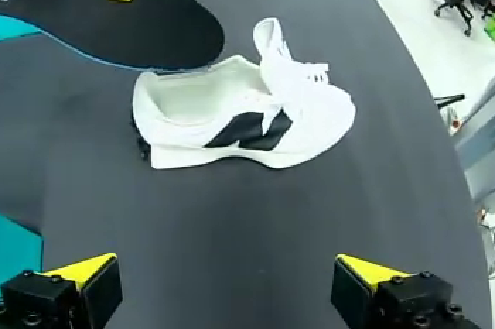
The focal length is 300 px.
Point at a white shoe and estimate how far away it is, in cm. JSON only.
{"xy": [276, 112], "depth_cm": 33.3}
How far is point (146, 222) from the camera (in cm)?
33.7
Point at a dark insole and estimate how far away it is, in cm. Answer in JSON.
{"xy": [163, 33], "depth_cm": 23.7}
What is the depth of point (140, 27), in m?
0.229
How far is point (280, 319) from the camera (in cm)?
29.4
